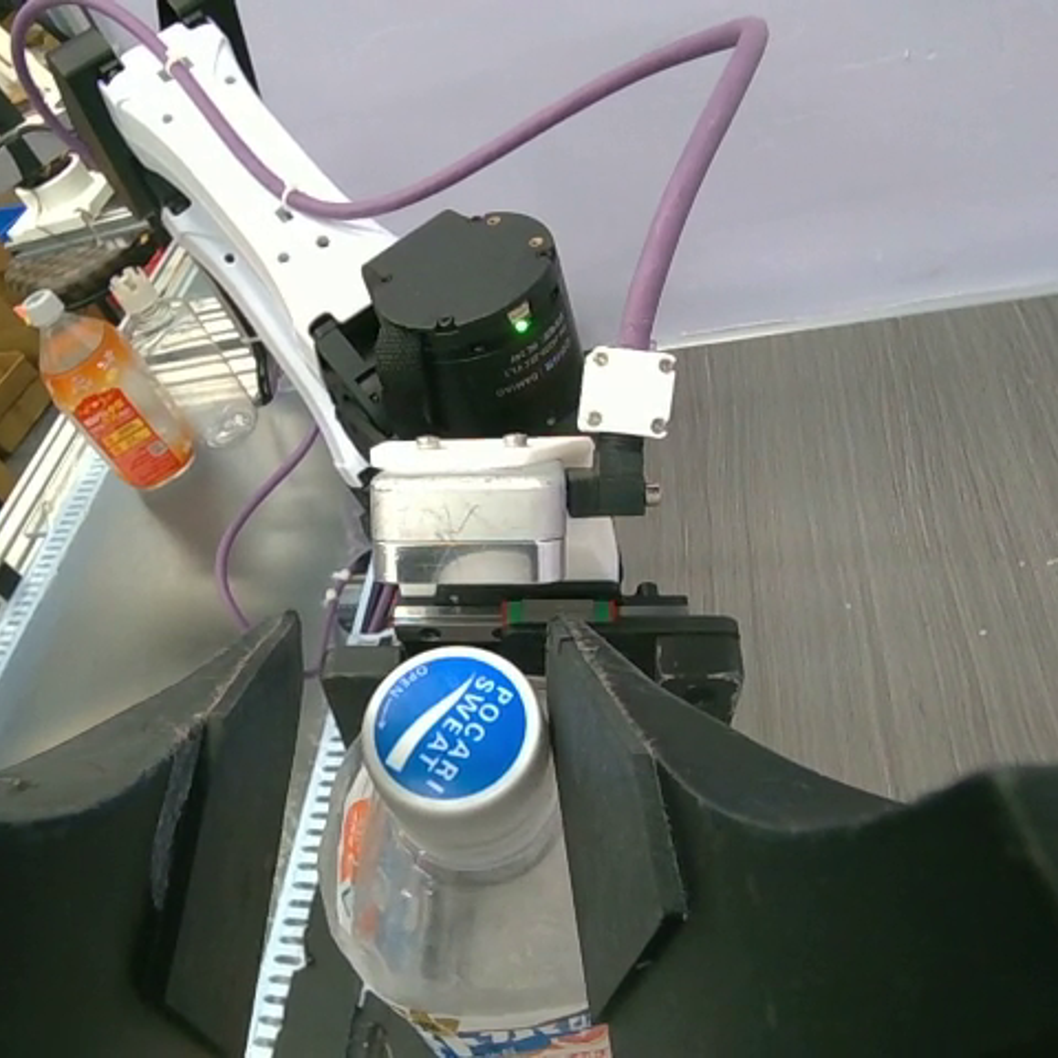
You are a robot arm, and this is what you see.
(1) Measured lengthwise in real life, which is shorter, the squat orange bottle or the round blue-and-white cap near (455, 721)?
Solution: The round blue-and-white cap.
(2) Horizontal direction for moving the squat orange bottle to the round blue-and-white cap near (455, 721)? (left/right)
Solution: Right.
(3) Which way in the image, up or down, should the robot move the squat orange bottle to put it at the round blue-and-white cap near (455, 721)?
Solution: Down.
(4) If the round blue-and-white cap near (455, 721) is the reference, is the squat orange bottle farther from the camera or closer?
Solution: Farther.
